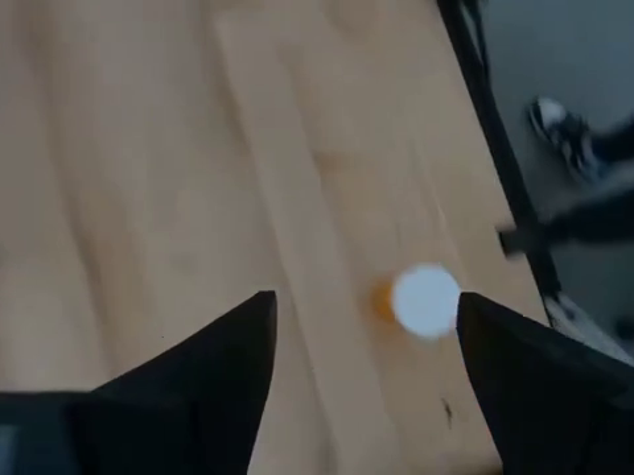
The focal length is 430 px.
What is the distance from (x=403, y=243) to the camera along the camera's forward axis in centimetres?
34.4

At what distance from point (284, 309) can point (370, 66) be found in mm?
217

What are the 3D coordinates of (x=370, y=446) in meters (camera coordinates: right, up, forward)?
(0.040, -0.156, 0.315)

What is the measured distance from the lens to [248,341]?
0.265 ft

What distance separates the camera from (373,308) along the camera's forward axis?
33.2 cm

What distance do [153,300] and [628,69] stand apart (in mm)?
1711

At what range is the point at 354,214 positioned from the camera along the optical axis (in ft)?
1.126

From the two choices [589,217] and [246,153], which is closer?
[246,153]

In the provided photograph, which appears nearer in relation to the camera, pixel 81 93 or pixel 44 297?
pixel 44 297

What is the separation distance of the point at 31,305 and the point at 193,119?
0.586ft

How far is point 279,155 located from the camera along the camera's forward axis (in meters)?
0.344

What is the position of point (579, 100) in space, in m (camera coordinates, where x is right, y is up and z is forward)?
(0.859, 0.448, 1.357)

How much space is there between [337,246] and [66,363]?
0.210 m

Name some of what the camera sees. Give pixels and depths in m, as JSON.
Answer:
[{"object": "bottle", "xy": [419, 300], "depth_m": 0.271}]

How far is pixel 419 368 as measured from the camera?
1.080 ft

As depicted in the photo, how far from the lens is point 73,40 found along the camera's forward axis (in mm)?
341

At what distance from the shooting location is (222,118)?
34.4cm

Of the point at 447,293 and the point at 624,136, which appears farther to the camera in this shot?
the point at 624,136
